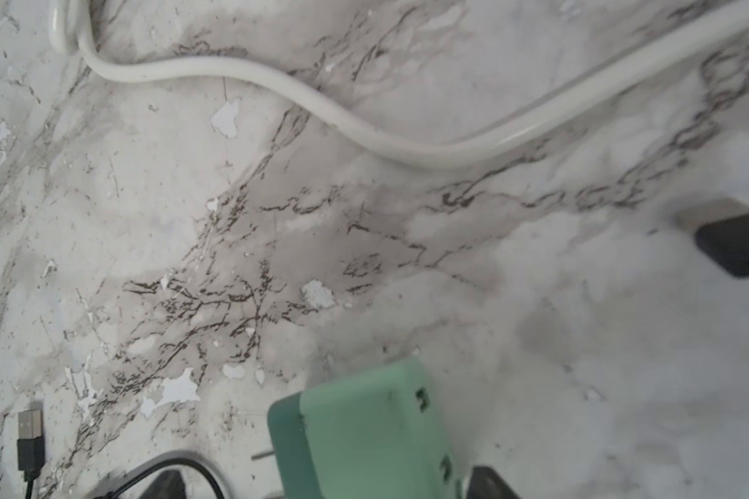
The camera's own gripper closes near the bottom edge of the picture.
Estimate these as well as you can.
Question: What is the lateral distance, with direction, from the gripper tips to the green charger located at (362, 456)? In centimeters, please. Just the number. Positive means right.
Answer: 1.2

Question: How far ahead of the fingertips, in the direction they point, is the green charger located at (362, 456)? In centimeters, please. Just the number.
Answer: 1.3

